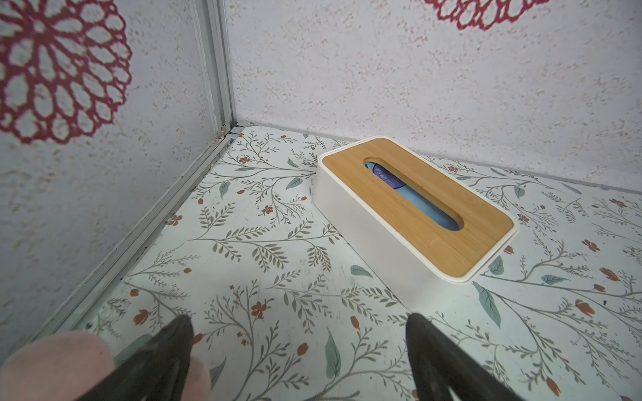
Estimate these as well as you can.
Relative to the jaws, the side-to-side position of the white tissue box at (413, 212) is 9.6 cm right.
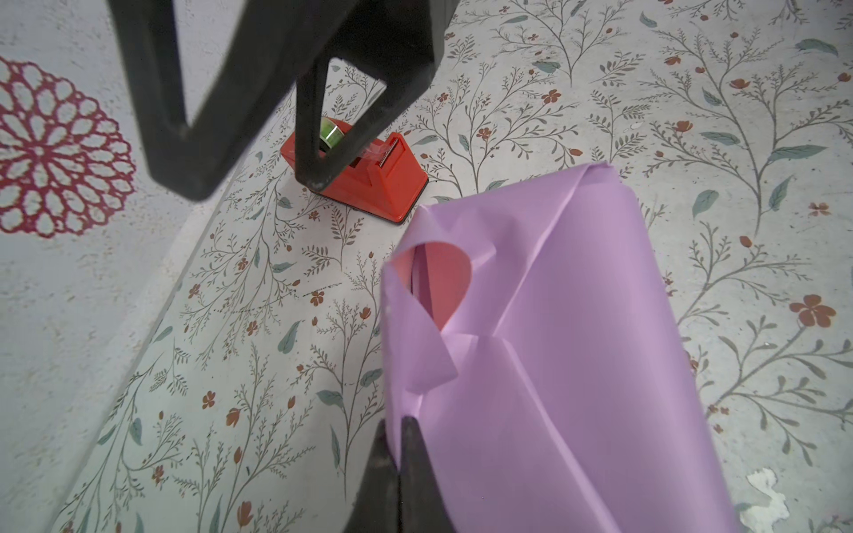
Relative to the jaws, the side-to-side position of the paper at (553, 323) is 5.0 cm right.
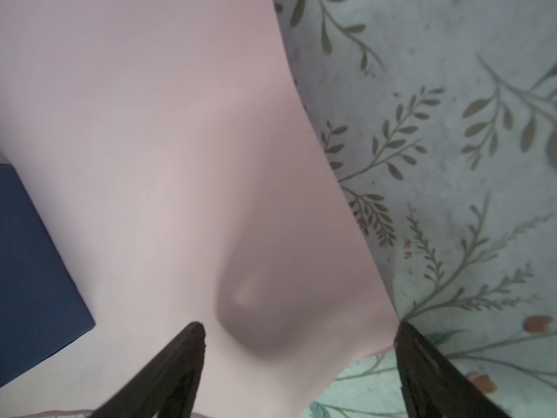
Relative to the jaws, the side-to-side position of the floral table covering at (511, 162) is 6.6 cm right.
